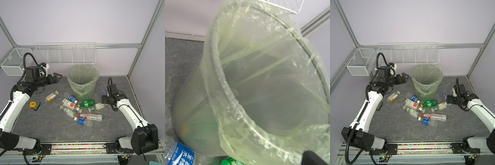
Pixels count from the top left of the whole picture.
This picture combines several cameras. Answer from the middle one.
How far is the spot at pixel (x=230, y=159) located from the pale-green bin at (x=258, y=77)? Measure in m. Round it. 0.21 meters
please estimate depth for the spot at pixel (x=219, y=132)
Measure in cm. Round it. 24 centimeters
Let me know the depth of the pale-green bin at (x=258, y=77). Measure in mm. 441 millimeters
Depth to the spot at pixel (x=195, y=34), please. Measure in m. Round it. 0.56 meters
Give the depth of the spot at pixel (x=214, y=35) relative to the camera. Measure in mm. 220 millimeters
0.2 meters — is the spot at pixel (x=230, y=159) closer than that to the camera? no
